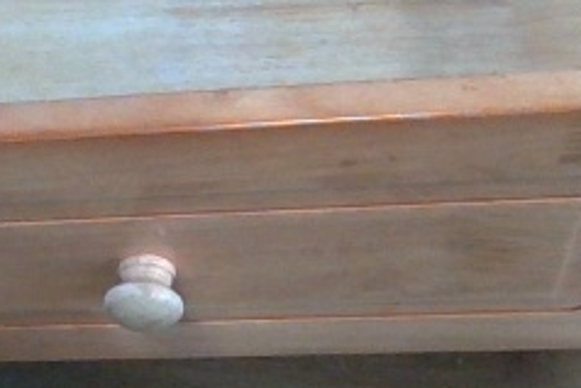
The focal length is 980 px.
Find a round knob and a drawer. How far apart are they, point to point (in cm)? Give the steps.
Round knob: pixel (142, 301), depth ≈ 30.1 cm
Drawer: pixel (323, 25), depth ≈ 40.6 cm
Difference in the image plane ≈ 12.9 cm
Depth difference = 40.6 - 30.1 = 10.5 cm
Distance = √(difference in the image plane² + depth difference²) = √(12.9² + 10.5²) = 16.6 cm
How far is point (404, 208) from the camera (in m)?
0.275
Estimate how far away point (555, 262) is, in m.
0.298
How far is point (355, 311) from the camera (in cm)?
33.1
